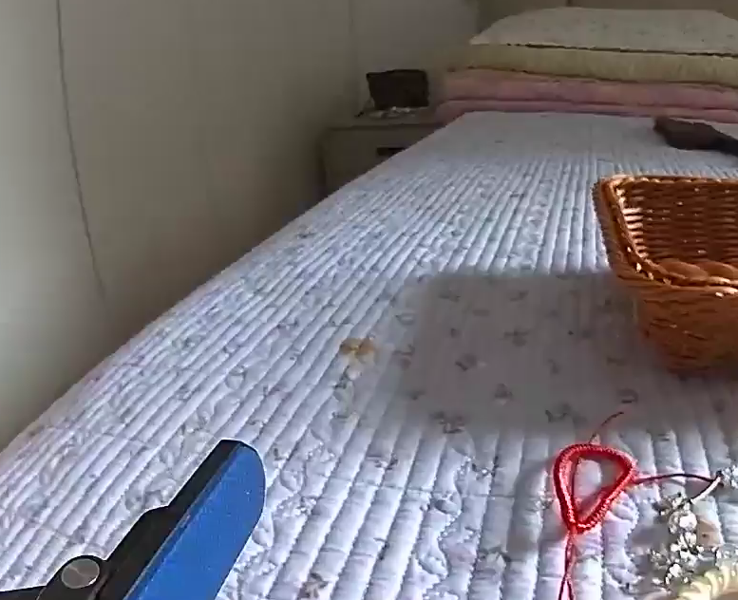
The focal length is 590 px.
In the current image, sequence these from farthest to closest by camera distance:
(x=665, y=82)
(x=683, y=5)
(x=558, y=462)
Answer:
1. (x=683, y=5)
2. (x=665, y=82)
3. (x=558, y=462)

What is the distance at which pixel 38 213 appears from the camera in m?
0.959

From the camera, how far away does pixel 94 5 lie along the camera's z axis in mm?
981

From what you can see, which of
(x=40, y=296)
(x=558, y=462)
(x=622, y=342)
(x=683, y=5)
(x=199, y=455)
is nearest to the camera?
(x=558, y=462)

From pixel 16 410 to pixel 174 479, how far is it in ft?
2.976

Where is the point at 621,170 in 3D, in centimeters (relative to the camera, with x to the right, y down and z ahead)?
(30.3, -15.9, 65.3)

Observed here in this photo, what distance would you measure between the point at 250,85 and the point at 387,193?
3.462 feet

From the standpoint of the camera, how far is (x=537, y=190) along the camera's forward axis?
0.588 meters

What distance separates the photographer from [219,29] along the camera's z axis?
136.3cm

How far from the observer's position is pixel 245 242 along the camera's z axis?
5.162 ft

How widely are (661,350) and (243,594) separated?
0.218m

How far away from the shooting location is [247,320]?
0.383 metres

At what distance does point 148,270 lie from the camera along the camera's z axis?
1253 millimetres

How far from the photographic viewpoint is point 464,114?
3.945 feet

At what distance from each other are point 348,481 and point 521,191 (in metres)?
0.440

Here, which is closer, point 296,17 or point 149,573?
point 149,573

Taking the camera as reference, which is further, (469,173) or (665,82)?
(665,82)

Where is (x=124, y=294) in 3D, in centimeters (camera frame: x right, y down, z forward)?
(-53.2, -0.6, 119.2)

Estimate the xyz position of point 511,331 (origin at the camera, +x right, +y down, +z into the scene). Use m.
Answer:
(0.080, 0.018, 0.323)

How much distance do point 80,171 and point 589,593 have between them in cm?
114.4

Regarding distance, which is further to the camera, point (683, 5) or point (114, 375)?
point (683, 5)

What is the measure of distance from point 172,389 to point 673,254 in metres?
0.333

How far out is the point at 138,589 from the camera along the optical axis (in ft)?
0.232
